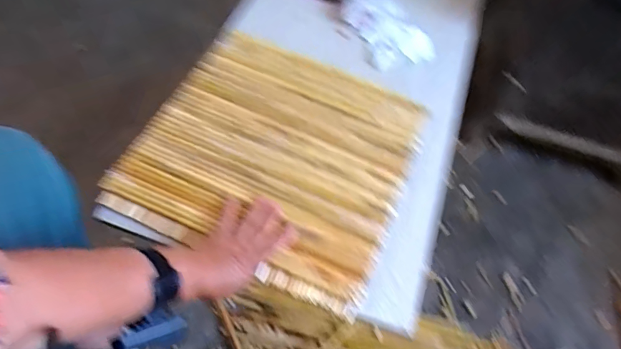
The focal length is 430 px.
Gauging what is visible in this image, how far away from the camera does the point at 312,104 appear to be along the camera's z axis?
69.3 cm

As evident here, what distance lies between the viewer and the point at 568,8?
83.7 cm

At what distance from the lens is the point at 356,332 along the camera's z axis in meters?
0.79

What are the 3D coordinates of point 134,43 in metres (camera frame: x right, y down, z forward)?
(-0.496, -0.370, 1.200)

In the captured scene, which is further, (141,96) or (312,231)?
(141,96)

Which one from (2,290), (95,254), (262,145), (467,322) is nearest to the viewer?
(2,290)

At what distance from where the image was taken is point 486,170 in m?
1.12

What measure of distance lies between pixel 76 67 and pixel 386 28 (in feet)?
3.04

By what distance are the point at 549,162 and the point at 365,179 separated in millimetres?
662

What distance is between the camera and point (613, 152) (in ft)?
3.30

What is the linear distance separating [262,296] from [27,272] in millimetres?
544

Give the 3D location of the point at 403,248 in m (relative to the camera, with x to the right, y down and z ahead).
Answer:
(0.133, 0.106, 0.611)

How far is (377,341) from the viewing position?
794 mm

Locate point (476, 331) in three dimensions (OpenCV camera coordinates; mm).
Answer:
(336, 317, 859)

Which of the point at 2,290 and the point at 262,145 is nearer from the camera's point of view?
the point at 2,290

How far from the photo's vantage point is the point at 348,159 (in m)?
0.66

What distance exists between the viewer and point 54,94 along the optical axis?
1.32 metres

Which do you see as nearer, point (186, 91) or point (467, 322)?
point (186, 91)

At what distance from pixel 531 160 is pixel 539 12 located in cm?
36.6

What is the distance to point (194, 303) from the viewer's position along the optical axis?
834 millimetres

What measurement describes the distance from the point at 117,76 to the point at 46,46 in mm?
221

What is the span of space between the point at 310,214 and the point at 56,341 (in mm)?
339

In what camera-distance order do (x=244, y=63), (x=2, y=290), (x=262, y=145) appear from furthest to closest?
(x=244, y=63), (x=262, y=145), (x=2, y=290)
